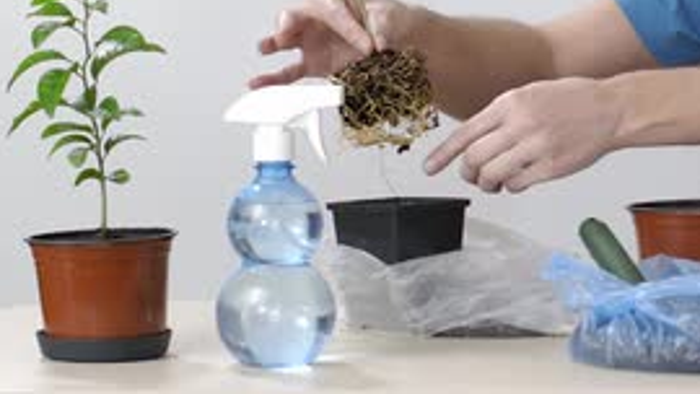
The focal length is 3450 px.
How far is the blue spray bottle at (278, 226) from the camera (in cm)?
246.1
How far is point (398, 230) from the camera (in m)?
2.69
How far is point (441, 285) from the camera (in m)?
2.66
